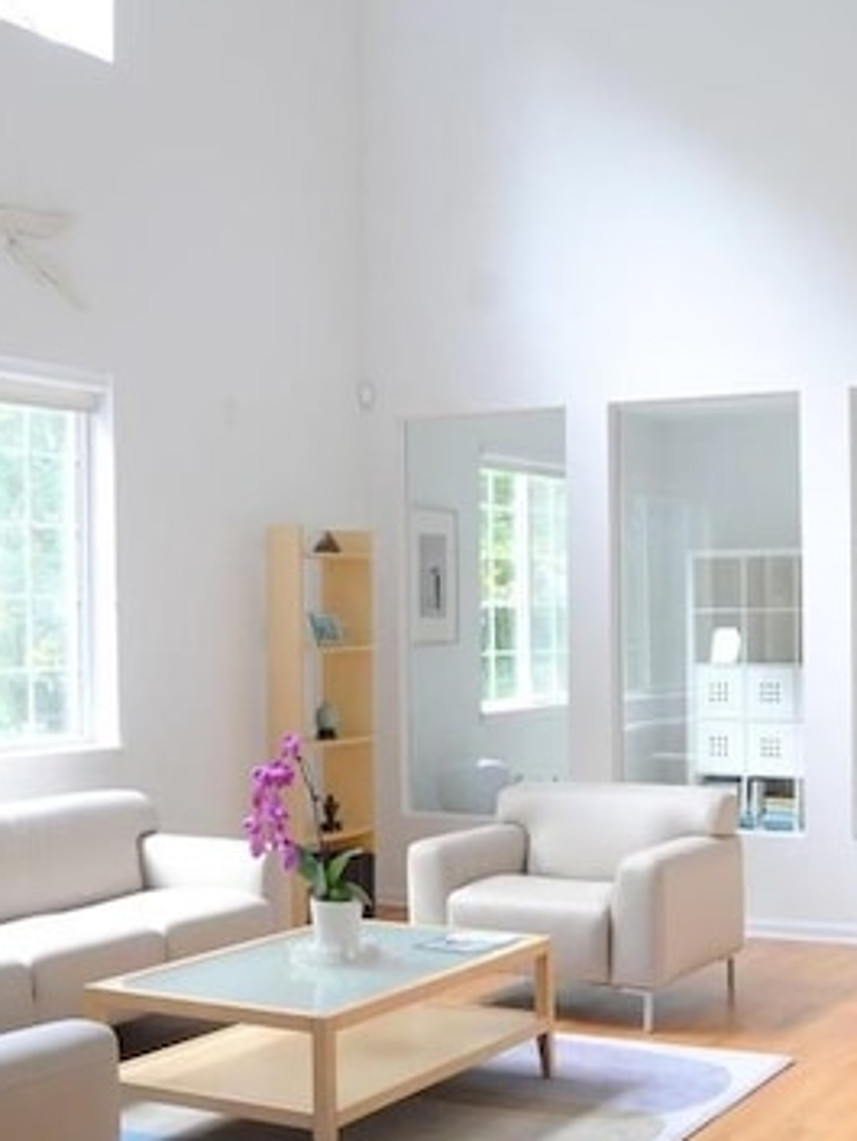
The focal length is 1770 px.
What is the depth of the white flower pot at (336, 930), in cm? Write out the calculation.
Opposite edges: (336, 900), (336, 961)
Real size ≈ 18.2 cm
Size in the image = 961 − 900 = 61 px
Distance from the camera = focal length × real size ÷ size in the image = 1770 × 18.2 ÷ 61 = 528.1 cm
